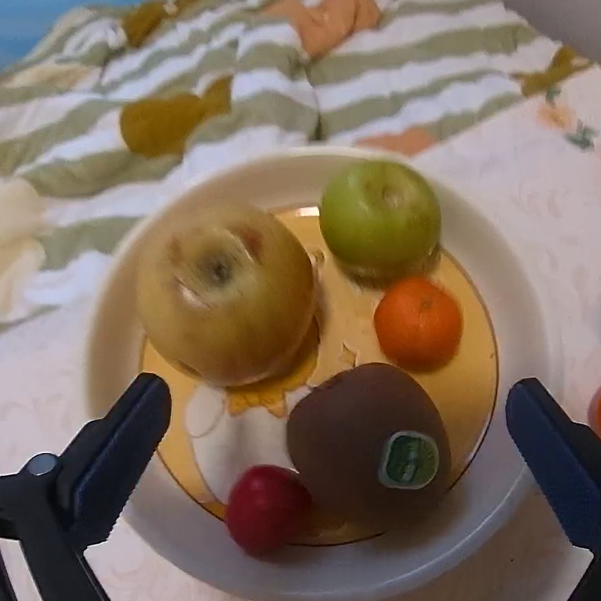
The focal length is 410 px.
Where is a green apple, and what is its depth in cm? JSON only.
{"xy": [380, 218], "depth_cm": 15.9}
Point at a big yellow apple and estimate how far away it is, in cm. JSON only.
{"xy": [227, 295], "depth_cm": 13.2}
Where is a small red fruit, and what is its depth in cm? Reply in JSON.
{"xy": [267, 508], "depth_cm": 12.1}
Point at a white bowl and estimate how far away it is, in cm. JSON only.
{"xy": [517, 282], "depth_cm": 16.6}
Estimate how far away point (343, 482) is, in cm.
11.1
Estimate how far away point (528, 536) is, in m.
0.13
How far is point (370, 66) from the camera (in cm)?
61.6
